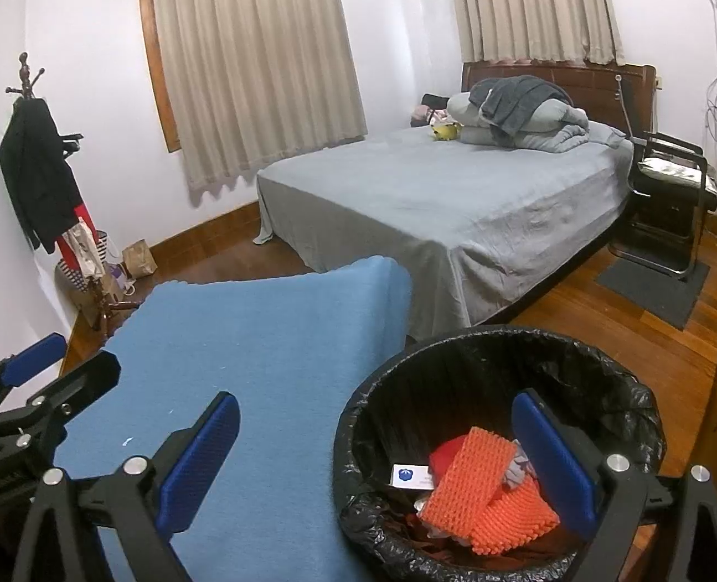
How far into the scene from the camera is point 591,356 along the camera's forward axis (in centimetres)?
34.0

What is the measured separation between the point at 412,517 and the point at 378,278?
1.374 feet

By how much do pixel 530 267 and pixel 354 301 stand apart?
2.530 ft

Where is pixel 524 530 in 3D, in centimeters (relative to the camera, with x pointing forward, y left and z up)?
(26.5, -17.4, -25.7)

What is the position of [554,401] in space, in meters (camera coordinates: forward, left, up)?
(0.382, -0.260, -0.147)

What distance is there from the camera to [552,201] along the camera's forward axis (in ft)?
3.45

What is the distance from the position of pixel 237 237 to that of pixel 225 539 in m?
2.50

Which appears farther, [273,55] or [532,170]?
[273,55]

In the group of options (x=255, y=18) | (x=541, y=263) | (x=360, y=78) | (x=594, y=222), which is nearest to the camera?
(x=541, y=263)

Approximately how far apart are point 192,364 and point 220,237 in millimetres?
2333

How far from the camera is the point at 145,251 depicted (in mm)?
2226

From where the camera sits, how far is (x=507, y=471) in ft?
1.14

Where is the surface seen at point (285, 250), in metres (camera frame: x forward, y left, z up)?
(2.108, 0.458, 0.256)

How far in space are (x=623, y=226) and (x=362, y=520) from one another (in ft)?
6.94

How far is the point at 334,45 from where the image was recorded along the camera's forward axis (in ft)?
7.70

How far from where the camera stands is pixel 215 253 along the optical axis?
7.732 ft

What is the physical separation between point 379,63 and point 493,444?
10.916ft

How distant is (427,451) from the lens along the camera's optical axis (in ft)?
1.33

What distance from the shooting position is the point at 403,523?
270 mm

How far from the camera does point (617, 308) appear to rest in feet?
3.55

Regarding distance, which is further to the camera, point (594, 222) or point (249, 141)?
point (249, 141)

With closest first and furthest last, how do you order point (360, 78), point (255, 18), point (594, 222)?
point (594, 222) < point (255, 18) < point (360, 78)

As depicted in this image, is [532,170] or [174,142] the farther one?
[174,142]
